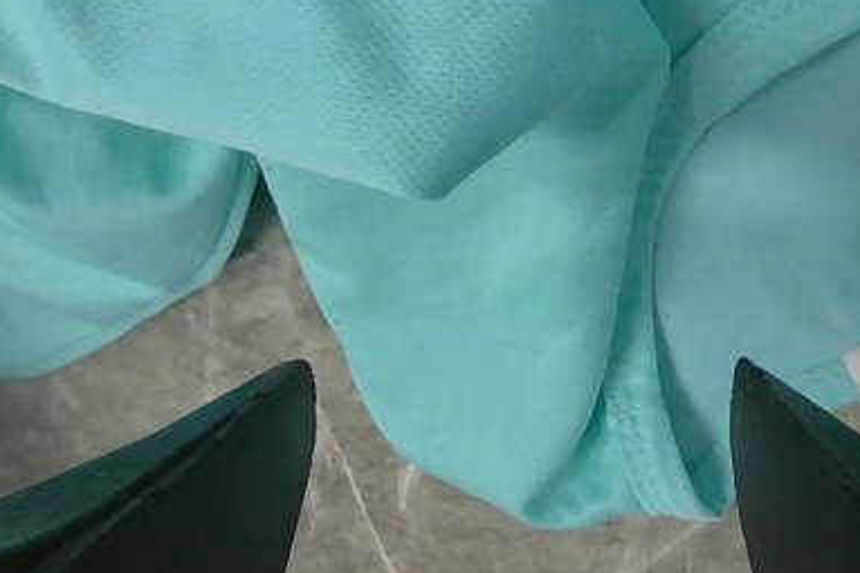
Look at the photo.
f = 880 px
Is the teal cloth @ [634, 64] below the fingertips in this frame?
no

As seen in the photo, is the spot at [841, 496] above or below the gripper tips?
below

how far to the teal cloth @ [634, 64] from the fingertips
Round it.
6 cm

